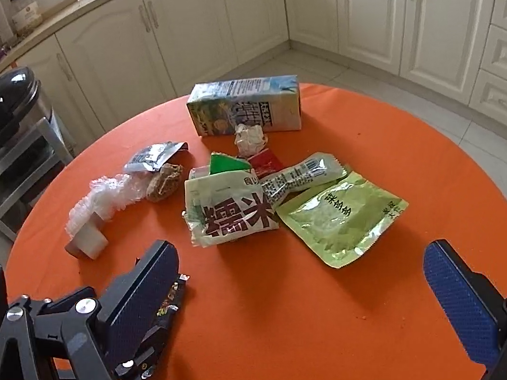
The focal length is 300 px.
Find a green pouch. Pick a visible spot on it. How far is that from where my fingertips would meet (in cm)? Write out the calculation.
Where the fingertips would meet: pixel (300, 238), depth ≈ 12.9 cm
Green pouch: pixel (341, 219), depth ≈ 22.9 cm
Ahead = object depth - fingertip depth = 22.9 - 12.9 = 10.0 cm
Right of the fingertips ≈ 3.4 cm
Down from the fingertips ≈ 1.3 cm
Distance = sqrt(ahead^2 + right^2 + down^2) = sqrt(10.0^2 + 3.4^2 + 1.3^2) = 10.6 cm
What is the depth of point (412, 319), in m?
0.181
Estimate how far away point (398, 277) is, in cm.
20.6
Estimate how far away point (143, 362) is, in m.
0.160
